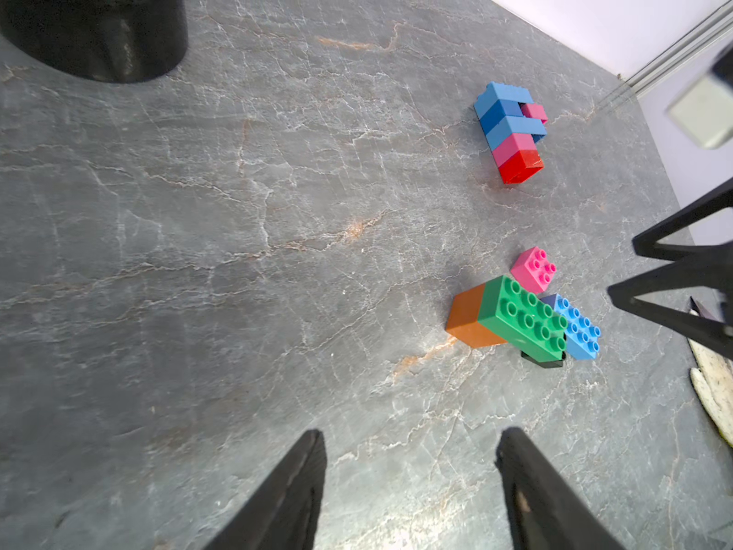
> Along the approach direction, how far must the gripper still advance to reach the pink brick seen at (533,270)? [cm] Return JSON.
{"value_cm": 20}
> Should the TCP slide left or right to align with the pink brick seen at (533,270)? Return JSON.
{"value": "right"}
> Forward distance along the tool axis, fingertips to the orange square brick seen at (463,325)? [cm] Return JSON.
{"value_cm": 13}
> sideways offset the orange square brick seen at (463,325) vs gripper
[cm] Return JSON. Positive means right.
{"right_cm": 4}
